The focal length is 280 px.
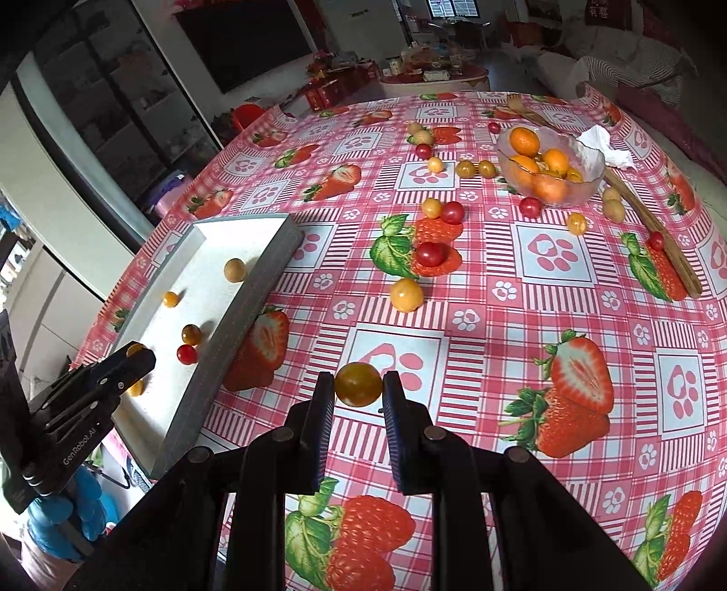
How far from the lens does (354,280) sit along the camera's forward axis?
0.802 feet

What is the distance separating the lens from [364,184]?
1.068 feet

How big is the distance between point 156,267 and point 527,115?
68.1 centimetres

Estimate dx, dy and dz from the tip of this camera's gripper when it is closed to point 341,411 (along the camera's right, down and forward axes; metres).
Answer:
(-0.011, 0.033, 0.055)

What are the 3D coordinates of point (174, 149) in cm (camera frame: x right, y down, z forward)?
(-123.8, -110.1, 137.1)

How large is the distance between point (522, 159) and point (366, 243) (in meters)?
0.19

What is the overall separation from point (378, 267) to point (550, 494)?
218mm

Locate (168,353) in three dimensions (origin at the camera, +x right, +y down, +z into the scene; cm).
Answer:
(-21.6, 4.9, 26.8)

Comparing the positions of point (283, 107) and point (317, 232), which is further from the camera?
point (283, 107)

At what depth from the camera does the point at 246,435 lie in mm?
194

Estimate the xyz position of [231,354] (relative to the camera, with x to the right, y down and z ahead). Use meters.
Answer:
(-0.112, 0.039, 0.232)

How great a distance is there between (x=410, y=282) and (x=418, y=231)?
0.08 m

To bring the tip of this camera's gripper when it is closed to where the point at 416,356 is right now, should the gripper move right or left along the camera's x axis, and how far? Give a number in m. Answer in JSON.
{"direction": "right", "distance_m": 0.041}

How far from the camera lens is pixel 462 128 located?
0.35 meters

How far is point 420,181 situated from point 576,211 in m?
0.18

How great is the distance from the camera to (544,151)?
23.3 cm

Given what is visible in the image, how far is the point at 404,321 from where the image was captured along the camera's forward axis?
0.21 m

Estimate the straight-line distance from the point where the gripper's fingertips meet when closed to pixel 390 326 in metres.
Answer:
0.09

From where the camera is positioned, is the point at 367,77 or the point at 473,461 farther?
the point at 367,77

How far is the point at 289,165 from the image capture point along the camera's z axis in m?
0.44

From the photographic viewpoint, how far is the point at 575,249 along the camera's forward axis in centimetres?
18.8

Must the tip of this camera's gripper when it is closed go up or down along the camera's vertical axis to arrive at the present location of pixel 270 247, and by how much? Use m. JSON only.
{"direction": "up", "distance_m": 0.096}

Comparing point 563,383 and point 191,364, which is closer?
point 563,383

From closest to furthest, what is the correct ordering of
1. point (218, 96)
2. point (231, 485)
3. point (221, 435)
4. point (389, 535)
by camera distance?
point (231, 485) → point (389, 535) → point (221, 435) → point (218, 96)

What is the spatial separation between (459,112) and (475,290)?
411 mm

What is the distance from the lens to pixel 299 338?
230 mm

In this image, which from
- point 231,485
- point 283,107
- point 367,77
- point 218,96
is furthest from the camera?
point 367,77
